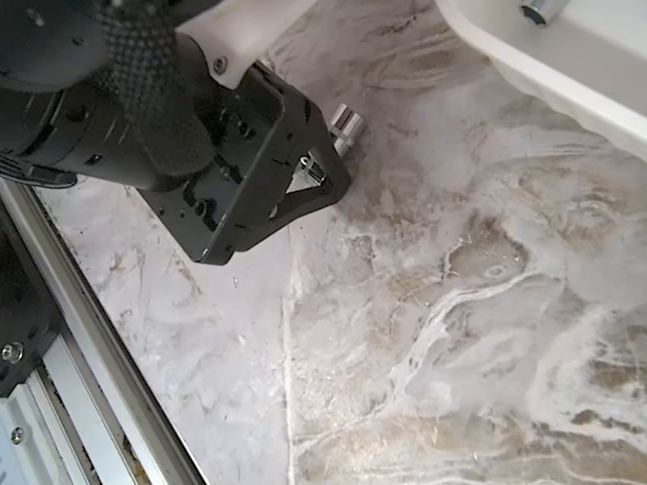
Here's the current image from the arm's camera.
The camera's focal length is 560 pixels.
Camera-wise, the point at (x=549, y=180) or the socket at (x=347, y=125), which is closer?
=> The point at (x=549, y=180)
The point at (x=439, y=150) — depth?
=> 27.8 cm
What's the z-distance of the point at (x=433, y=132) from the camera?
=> 28.2 cm
